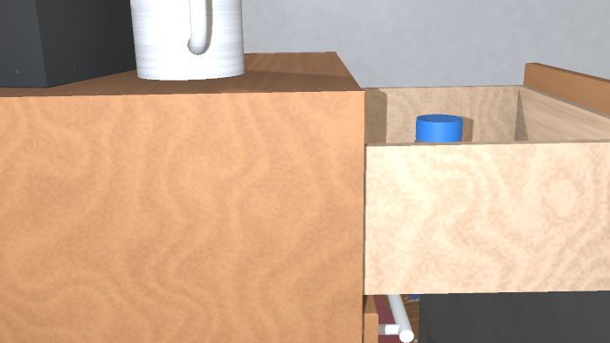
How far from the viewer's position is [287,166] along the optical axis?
1.014 feet

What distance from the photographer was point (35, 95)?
0.302 metres

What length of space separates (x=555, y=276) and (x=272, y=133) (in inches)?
7.60

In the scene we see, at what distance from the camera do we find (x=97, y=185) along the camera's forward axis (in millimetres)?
312

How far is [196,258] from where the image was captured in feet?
1.062

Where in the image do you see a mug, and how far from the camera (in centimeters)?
[171,16], 35.3 centimeters

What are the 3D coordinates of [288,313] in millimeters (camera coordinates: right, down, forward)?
(-9, 83, 333)

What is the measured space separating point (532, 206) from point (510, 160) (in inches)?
1.24

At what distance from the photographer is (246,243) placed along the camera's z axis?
1.054ft

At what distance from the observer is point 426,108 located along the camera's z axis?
1.839ft

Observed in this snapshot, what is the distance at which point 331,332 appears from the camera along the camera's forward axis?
0.337 meters

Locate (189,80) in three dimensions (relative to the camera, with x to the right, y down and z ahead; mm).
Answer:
(-72, -56, 358)

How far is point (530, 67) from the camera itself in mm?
545

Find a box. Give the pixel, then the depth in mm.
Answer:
(21, 32), 329 mm
